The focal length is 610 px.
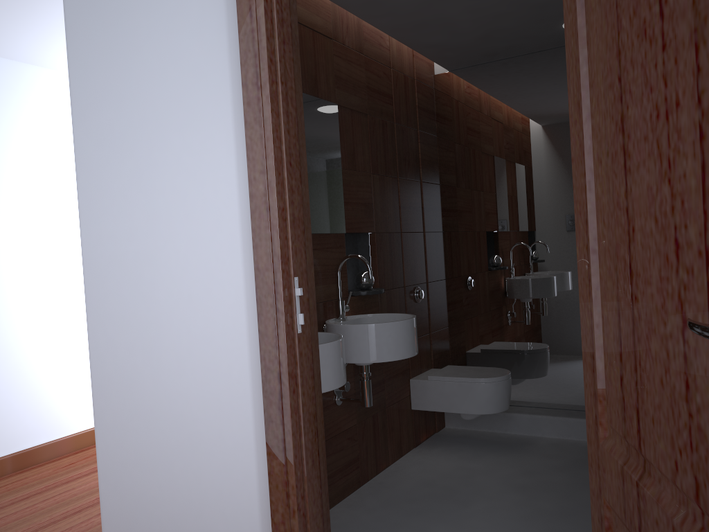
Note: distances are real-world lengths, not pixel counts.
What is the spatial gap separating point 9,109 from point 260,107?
297cm

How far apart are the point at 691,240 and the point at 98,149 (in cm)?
167

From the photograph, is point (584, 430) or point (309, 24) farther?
point (584, 430)

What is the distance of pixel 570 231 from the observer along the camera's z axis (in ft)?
12.1

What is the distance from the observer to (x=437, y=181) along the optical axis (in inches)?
160

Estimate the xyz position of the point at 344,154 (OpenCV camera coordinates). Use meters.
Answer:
(-0.05, -0.56, 3.07)

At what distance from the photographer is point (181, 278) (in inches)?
67.0

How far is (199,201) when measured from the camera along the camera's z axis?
1.65 metres

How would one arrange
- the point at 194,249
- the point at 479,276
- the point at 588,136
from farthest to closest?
the point at 479,276 → the point at 194,249 → the point at 588,136

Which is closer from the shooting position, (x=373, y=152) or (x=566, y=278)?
(x=373, y=152)

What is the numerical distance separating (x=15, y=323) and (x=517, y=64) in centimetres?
344

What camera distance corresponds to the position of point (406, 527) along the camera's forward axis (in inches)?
102

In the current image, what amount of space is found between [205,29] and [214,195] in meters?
0.43

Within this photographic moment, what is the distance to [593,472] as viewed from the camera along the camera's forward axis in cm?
109

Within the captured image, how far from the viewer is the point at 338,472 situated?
2895 millimetres

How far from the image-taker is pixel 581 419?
11.7 ft

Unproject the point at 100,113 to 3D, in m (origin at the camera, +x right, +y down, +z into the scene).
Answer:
(-0.76, -0.45, 1.84)

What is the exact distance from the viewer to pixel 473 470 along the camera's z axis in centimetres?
320

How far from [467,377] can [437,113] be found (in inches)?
69.4

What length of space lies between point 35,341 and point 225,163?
2829mm

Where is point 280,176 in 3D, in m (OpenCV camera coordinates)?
(-0.18, -0.21, 1.48)

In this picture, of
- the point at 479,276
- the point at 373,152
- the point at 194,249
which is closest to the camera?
the point at 194,249
